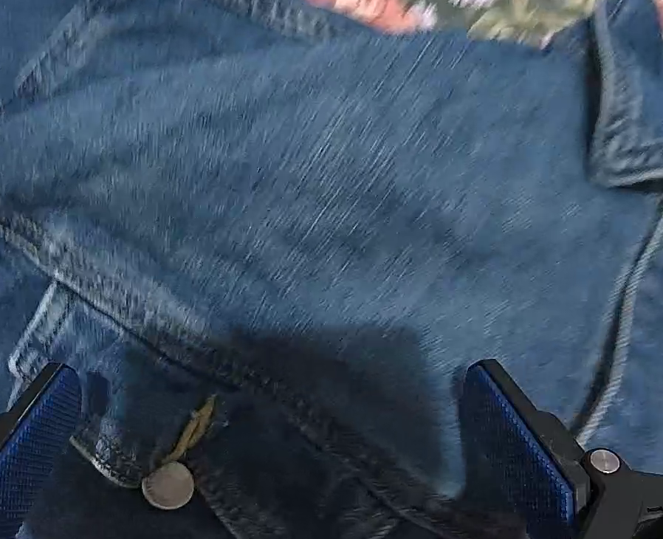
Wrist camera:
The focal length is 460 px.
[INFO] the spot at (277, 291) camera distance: 13.2 centimeters
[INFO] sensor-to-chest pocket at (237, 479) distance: 12.2 centimeters
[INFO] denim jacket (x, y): (303, 191)
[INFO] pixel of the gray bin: not found
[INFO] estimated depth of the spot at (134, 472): 12.0 centimeters
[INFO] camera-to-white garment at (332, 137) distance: not in this picture
